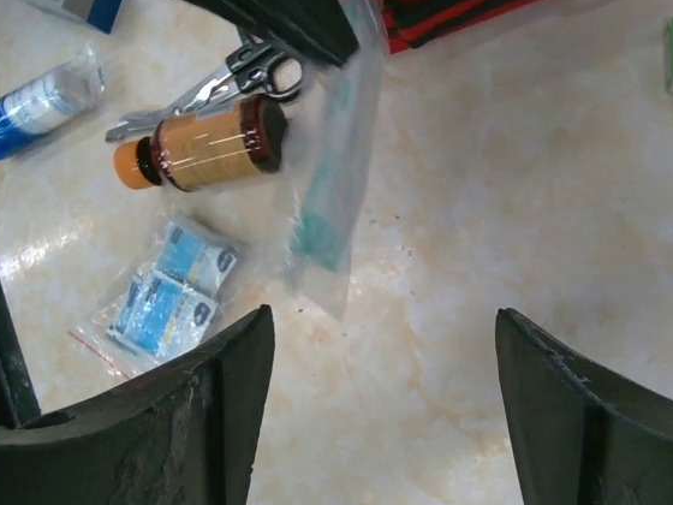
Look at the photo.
Is the spot at pixel 560,148 further back in the scene than the spot at pixel 153,46? (yes/no)

No

If you measured straight from the spot at pixel 563,241 to the spot at pixel 560,148 with a ruler, what would you get? Report lengths in inches. No need to be exact. Just the number.

2

So how far away from us is the spot at pixel 602,318 in this picture? Report lengths in inches. No need to be exact. Just the number.

10

